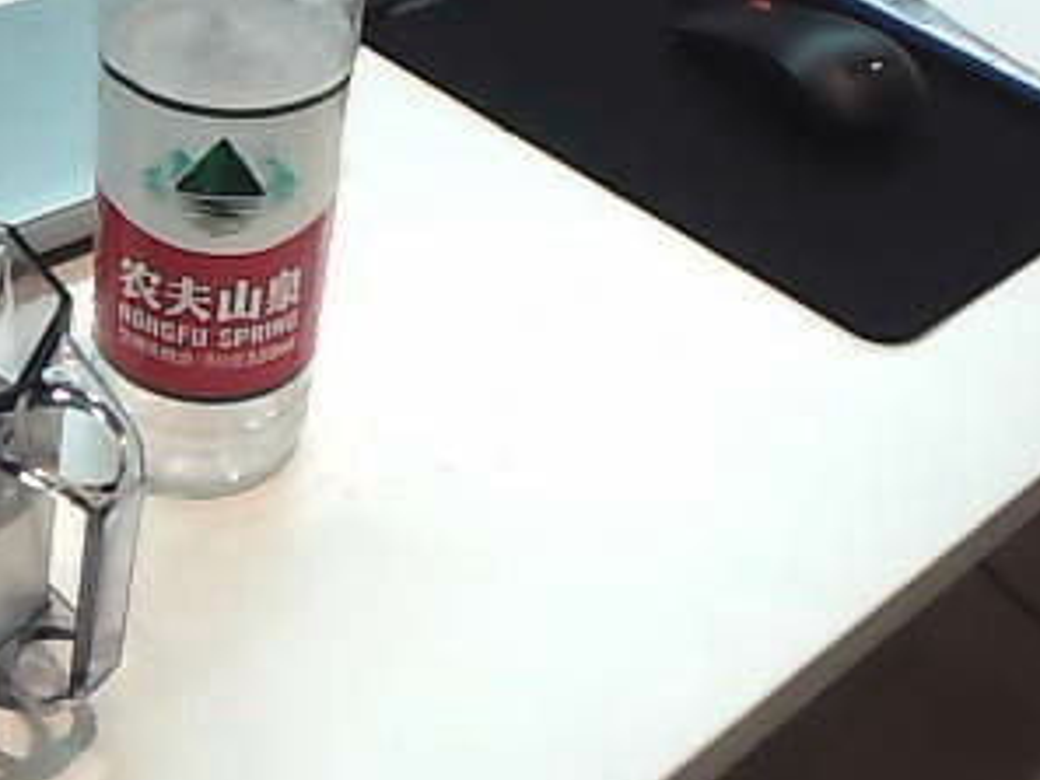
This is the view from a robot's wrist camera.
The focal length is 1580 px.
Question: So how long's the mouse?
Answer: About 10.6 cm.

